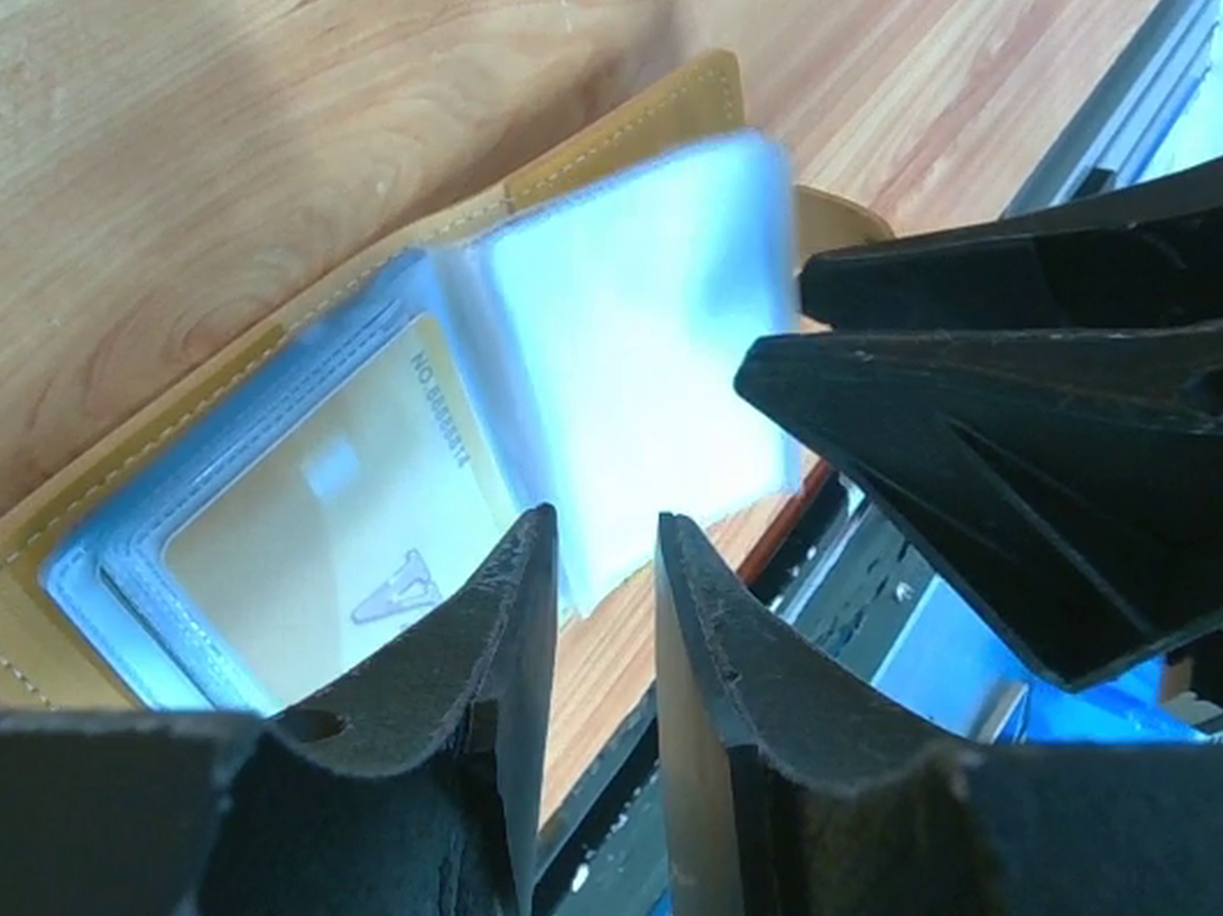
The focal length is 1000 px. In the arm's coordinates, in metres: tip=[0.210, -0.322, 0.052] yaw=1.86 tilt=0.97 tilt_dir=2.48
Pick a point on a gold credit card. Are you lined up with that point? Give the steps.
Gold credit card: at (341, 540)
Where the gripper would land if it went straight down: (454, 464)
Offset right in the image ≈ -0.024 m
Offset up in the image ≈ -0.004 m
Image right, in the arm's axes = (cos(yaw), sin(yaw)) = (cos(1.86), sin(1.86)) = (-0.285, 0.958)
Image up, in the arm's axes = (-sin(yaw), cos(yaw)) = (-0.958, -0.285)
Move = offset right * image right + offset up * image up = -0.024 * (-0.285, 0.958) + (-0.004) * (-0.958, -0.285) = (0.011, -0.022) m
Goal = tip + move = (0.210, -0.322) + (0.011, -0.022) = (0.221, -0.344) m
Distance to move = sqrt(0.011^2 + (-0.022)^2) = 0.025 m
Lined up (within 0.02 m)? 0.025 >= 0.02, so no
